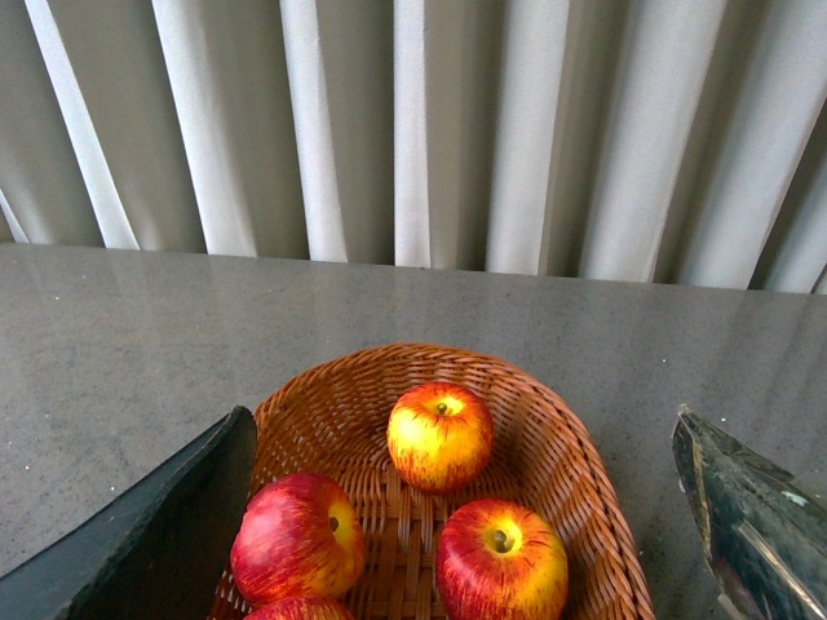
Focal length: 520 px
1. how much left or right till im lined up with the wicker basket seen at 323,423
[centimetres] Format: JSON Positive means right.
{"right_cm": -7.7}
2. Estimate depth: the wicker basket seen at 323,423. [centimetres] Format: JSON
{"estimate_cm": 40.0}
